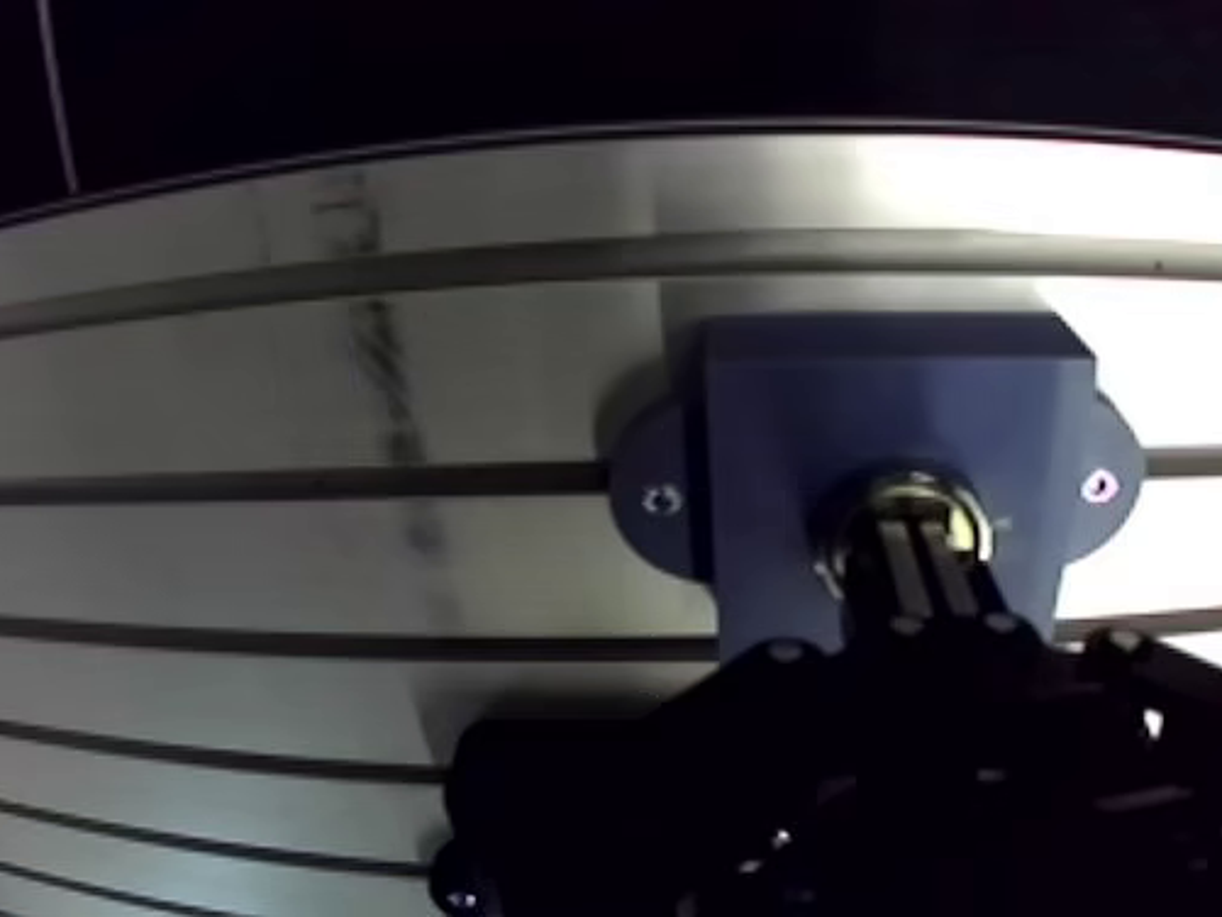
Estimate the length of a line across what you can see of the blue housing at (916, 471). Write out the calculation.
True size ~ 11.7 cm
Endpoints: (611, 497), (1141, 453)
Size in pixels = sqrt((1141 - 611)**2 + (497 - 453)**2) = 532 px
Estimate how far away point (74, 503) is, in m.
0.21
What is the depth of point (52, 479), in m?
0.21
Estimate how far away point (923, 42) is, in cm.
16.5
